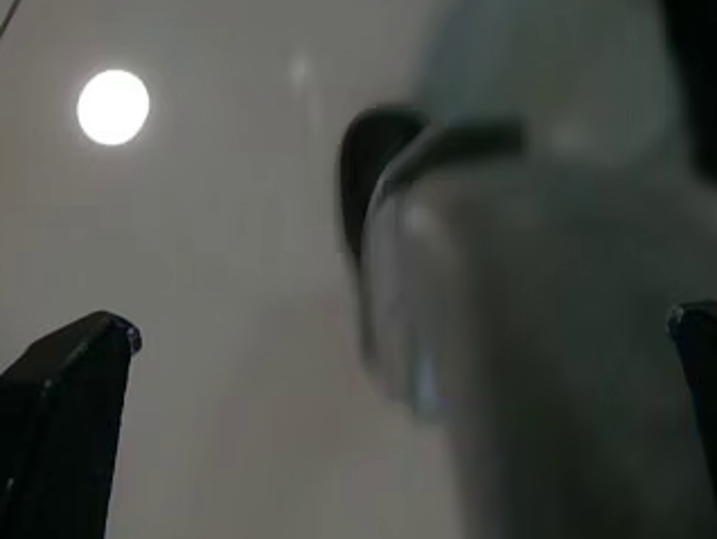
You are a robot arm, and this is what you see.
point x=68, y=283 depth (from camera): 65 cm
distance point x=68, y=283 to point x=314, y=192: 19 cm
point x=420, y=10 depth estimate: 62 cm
